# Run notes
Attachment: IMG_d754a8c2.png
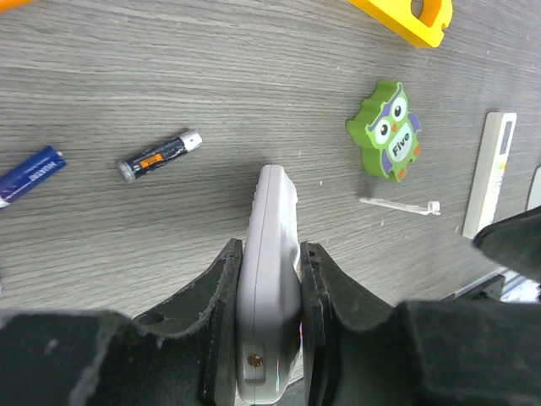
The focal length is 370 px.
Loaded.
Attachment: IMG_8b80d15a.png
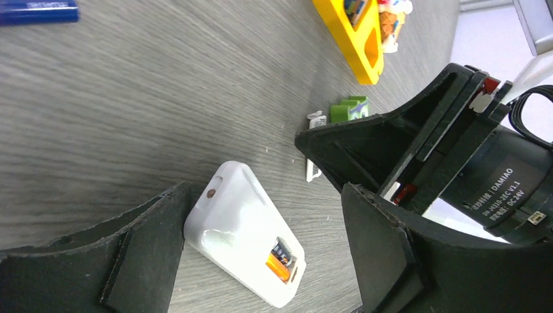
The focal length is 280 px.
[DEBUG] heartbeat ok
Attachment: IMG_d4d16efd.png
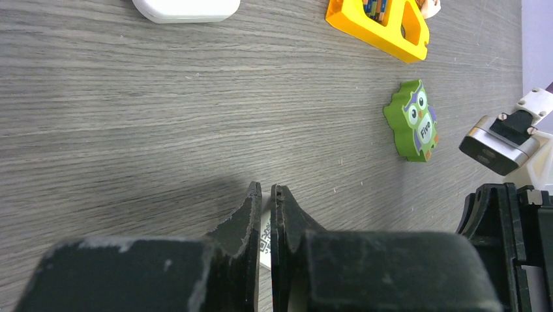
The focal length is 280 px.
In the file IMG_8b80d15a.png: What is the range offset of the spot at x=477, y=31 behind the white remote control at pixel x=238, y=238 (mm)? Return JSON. {"answer_mm": 587}
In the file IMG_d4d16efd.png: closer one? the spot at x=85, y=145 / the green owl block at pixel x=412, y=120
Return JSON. {"answer": "spot at x=85, y=145"}
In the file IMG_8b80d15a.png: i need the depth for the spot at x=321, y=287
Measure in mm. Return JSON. {"answer_mm": 298}
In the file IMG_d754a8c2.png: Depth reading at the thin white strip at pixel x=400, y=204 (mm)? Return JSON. {"answer_mm": 316}
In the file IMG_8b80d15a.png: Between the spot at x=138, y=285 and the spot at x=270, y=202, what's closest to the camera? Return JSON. {"answer": "spot at x=138, y=285"}
